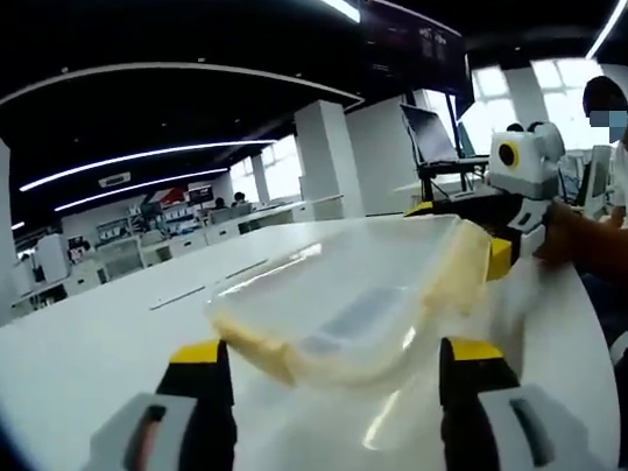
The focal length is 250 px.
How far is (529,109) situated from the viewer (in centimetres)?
266.3

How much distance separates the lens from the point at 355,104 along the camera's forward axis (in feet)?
15.769

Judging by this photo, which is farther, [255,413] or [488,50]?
[488,50]

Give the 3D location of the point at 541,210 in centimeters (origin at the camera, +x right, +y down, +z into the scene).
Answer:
(20.0, -2.1, 14.6)

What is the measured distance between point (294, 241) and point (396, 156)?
4620mm

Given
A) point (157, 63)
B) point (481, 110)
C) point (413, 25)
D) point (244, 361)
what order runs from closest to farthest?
point (244, 361) → point (413, 25) → point (157, 63) → point (481, 110)

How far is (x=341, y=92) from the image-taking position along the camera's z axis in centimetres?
397.5

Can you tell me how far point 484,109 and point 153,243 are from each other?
568.5 centimetres

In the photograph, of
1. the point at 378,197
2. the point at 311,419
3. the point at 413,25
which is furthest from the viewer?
the point at 378,197

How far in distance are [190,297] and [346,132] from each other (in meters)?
4.747

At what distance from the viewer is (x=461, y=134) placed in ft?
4.520

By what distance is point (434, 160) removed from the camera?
2.541ft

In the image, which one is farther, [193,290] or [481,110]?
[481,110]

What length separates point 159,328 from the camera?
0.946 feet

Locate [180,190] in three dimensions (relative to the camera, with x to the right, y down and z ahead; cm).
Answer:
(-354.7, -114.1, 570.3)

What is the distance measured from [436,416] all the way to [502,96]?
516.0cm

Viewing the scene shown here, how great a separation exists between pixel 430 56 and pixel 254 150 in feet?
17.797

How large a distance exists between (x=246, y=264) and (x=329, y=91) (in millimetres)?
4327

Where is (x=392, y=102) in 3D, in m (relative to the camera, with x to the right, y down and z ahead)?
(1.591, -2.797, 4.409)

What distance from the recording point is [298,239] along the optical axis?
736 millimetres

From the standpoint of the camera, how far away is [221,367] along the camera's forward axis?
0.270ft

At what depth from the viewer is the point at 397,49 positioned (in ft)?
2.164

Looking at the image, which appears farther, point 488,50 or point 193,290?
point 488,50
